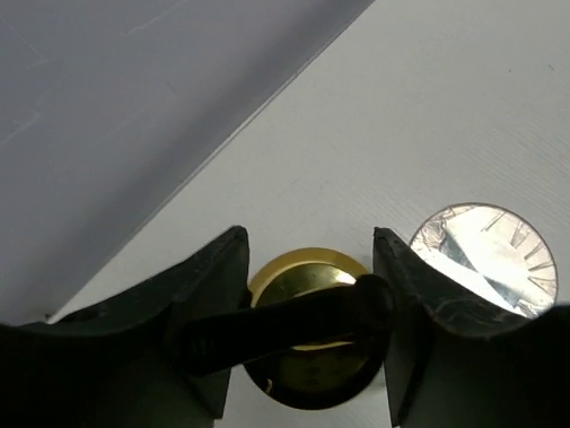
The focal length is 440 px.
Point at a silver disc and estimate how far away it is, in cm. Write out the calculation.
Position in the image: (481, 245)
Opposite edges: (432, 217), (556, 290)
Span in pixels = √((556 − 432)² + (290 − 217)²) = 144 px
Real span ≈ 6.3 cm
Depth = focal length × real span / span in pixels = 440 × 6.3 / 144 = 19.2 cm
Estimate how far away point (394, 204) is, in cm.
37.1
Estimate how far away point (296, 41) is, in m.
0.432
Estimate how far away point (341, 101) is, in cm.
40.5
